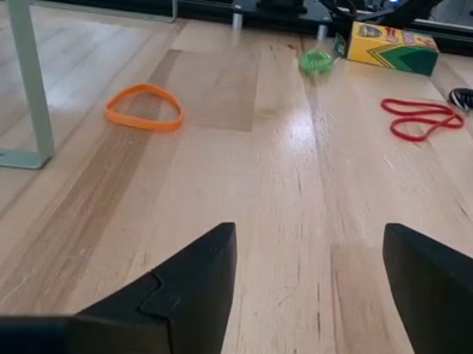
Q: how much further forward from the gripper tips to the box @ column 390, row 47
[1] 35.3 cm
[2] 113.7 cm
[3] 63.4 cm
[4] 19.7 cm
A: 1
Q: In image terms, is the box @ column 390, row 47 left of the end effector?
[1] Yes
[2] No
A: 2
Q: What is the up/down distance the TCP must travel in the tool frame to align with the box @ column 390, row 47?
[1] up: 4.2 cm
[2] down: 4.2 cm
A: 1
